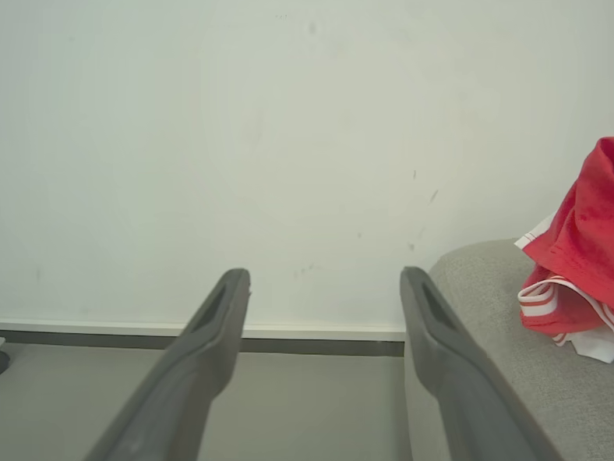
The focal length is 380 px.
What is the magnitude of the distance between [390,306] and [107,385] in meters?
0.591

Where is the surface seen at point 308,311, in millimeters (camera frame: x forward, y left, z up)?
(737, -5, -160)

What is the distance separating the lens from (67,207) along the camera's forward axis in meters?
0.739

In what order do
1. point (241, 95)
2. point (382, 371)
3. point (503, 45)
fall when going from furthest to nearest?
point (382, 371)
point (241, 95)
point (503, 45)

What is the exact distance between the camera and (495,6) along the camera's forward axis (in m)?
0.497

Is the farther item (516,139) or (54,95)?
(54,95)

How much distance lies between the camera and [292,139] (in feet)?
2.016

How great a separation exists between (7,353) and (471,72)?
3.457 feet

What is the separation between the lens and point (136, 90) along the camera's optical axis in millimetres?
631

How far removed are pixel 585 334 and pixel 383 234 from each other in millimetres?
395

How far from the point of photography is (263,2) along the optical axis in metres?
0.550

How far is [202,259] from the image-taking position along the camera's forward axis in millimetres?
732

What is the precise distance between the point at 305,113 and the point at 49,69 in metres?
0.412

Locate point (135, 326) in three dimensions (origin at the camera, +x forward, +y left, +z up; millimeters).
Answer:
(823, 366, -206)

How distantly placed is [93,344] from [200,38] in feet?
2.249

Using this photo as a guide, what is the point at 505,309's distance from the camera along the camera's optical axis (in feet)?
1.135

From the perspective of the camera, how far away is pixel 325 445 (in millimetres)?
596

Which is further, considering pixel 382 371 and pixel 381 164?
pixel 382 371

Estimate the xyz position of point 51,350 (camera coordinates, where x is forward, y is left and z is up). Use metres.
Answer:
(0.874, 0.581, -0.274)

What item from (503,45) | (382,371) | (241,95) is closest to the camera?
(503,45)

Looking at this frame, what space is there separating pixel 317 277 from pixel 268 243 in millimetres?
109

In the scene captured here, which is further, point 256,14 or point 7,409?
point 7,409

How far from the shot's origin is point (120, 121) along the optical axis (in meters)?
0.656
